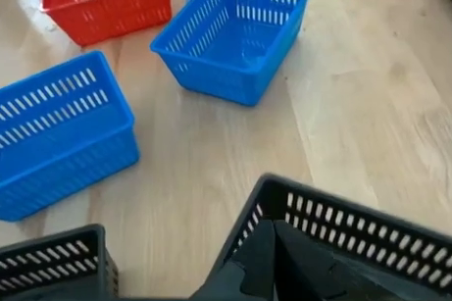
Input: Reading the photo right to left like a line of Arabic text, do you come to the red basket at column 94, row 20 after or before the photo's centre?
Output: After
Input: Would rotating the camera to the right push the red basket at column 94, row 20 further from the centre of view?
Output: Yes
